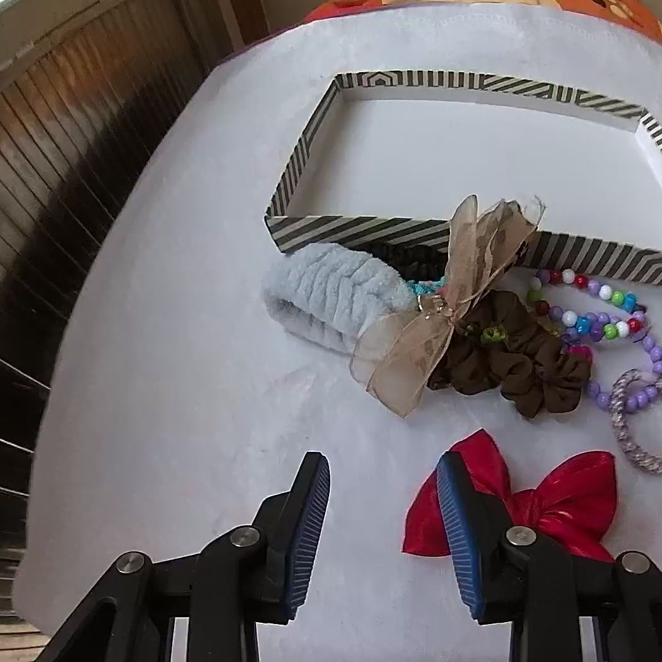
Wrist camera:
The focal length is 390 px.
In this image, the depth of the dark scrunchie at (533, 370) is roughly 18 cm.
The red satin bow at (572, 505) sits 16 cm from the camera.
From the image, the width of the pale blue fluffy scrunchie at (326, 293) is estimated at 7 cm.
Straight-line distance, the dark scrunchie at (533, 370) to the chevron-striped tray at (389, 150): 23 cm.
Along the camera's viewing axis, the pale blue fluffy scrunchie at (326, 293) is 20 cm out.
